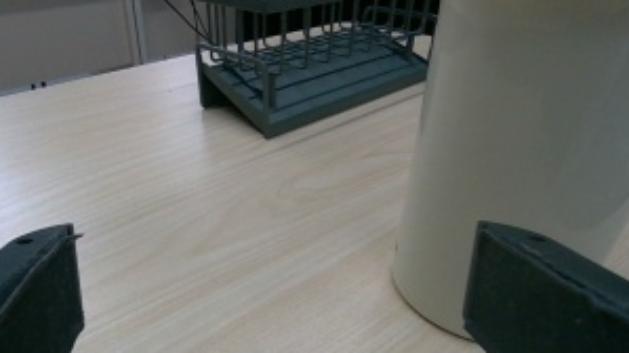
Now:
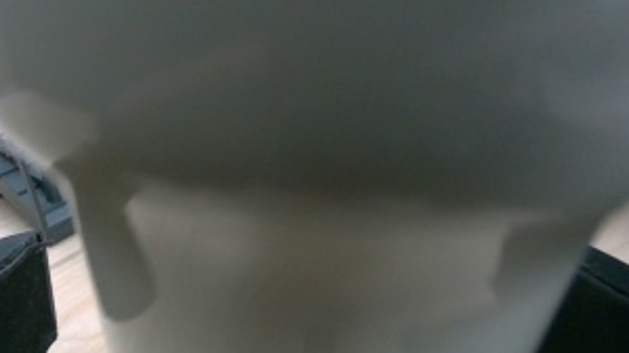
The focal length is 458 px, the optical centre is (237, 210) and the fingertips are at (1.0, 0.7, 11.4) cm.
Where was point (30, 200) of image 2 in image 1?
[262, 102]
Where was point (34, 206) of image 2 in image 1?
[261, 108]
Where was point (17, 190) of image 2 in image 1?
[248, 95]
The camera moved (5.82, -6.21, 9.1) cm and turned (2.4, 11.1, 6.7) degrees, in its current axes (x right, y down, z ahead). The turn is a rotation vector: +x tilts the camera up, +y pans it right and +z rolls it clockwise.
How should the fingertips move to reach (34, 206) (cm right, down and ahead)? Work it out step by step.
In image 1: (261, 108)
Lens distortion: small
With the camera's turn undone = (261, 108) rotated by (-2.4, -11.1, -6.7) degrees = (161, 130)
Shift in x = 161 - 34 = 127 px
Pixels from centre = 161 - 237 = -76 px
Depth = (focal length × move right - pixels from centre × move ahead) / shift = (458 × 5.82 - (-76) × 9.1) / 127 = (2665.56 - (-691.6)) / 127 = 3357.16 / 127 = 26.4 cm
Right of the camera = (x - centre x) × depth / focal length = (34 - 237) × 26.4 / 458 = -11.7 cm
Down from the camera = (y - centre y) × depth / focal length = (206 - 210) × 26.4 / 458 = -0.2 cm
Offset = (right, down, depth) - fingertips = (-11.7, -0.2, 26.4) - (1.0, 0.7, 11.4) = (-12.7, -0.9, 15.0) cm
Between the fingers? no
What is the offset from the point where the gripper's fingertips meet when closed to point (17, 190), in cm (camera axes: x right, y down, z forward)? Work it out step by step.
In image 1: (248, 95)
Lens distortion: small
With the camera's turn undone = (248, 95) rotated by (-2.4, -11.1, -6.7) degrees = (146, 118)
Shift in x = 146 - 17 = 129 px
Pixels from centre = 146 - 237 = -91 px
Depth = (focal length × move right - pixels from centre × move ahead) / shift = (458 × 5.82 - (-91) × 9.1) / 129 = (2665.56 - (-828.1)) / 129 = 3493.66 / 129 = 27.1 cm
Right of the camera = (x - centre x) × depth / focal length = (17 - 237) × 27.1 / 458 = -13.0 cm
Down from the camera = (y - centre y) × depth / focal length = (190 - 210) × 27.1 / 458 = -1.2 cm
Offset = (right, down, depth) - fingertips = (-13.0, -1.2, 27.1) - (1.0, 0.7, 11.4) = (-14.0, -1.9, 15.7) cm
Between the fingers? no
